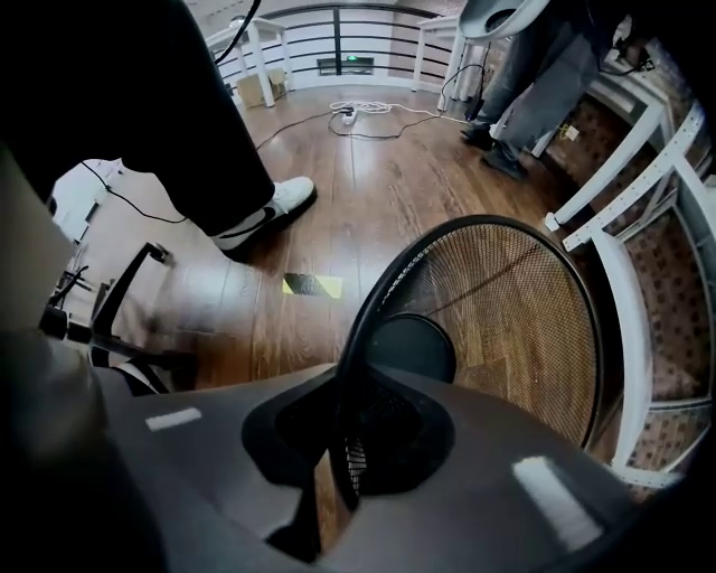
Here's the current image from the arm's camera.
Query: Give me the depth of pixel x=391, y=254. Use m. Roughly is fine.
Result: Around 0.42 m.
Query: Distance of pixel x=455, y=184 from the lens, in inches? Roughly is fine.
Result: Around 20 in.
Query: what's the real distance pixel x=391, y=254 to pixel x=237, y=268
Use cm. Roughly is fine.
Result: Around 41 cm.
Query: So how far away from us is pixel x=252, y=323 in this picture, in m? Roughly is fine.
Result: Around 0.36 m.
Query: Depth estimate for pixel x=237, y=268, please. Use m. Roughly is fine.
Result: Around 0.41 m.
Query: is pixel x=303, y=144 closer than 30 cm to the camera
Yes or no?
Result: No.
